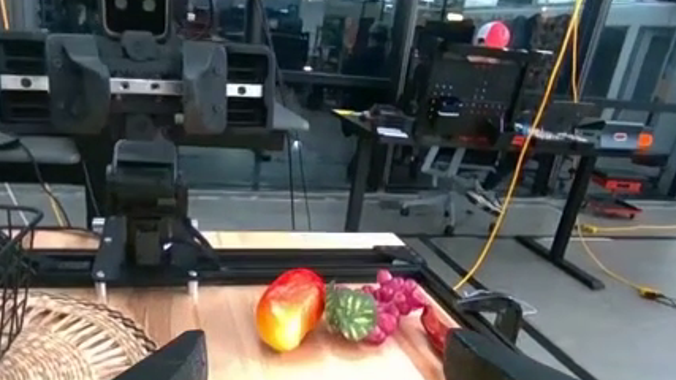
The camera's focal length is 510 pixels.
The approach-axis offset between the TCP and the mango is 377 millimeters.
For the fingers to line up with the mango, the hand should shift 5 millimeters to the left.
